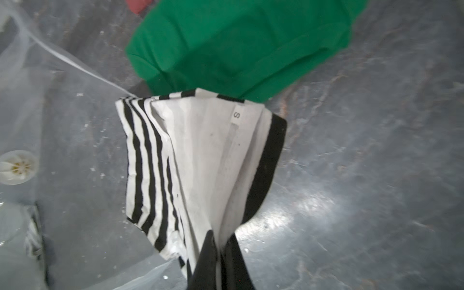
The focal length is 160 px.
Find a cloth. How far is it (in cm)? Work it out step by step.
Location: (234, 48)
Edge pixels: (126, 51), (337, 51)
Size in pixels = 337 - 126 = 211 px
True size ≈ 27.1 cm
Distance from the camera = focal length × true size / size in pixels = 160 × 27.1 / 211 = 20.5 cm
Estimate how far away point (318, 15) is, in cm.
17.2
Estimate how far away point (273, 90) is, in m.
0.204
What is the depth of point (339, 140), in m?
0.193
